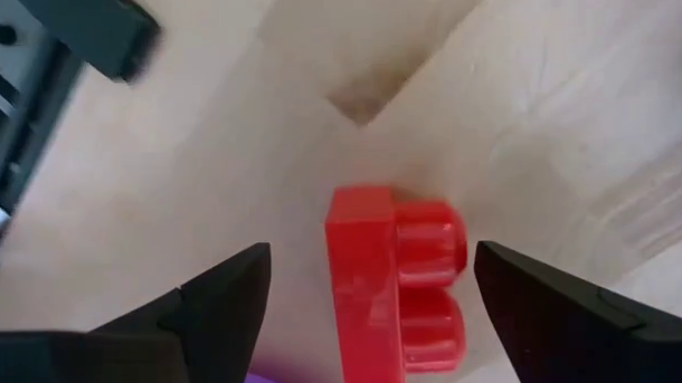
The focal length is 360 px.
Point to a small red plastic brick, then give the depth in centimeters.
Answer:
(389,285), 10.0 centimeters

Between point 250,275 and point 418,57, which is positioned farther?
point 418,57

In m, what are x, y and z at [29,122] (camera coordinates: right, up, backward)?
(-0.128, 0.028, -0.145)

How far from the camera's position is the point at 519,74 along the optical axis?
106 millimetres

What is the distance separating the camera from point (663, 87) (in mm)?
100

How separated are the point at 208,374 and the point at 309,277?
7.5cm

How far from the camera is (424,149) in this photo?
0.386 ft

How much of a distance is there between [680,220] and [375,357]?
102 millimetres

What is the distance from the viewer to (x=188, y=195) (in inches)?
5.53

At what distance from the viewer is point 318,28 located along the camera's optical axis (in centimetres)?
11.3

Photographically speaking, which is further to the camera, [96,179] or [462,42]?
[96,179]

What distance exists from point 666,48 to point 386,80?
7.5 cm

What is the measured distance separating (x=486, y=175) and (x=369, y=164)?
0.125 ft

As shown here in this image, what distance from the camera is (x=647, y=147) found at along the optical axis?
0.10 m

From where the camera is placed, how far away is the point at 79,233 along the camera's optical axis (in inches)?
6.18

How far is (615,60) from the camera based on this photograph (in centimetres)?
10.0

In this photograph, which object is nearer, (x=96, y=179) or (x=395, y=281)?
(x=395, y=281)

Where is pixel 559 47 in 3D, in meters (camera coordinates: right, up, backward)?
(0.062, 0.041, -0.102)
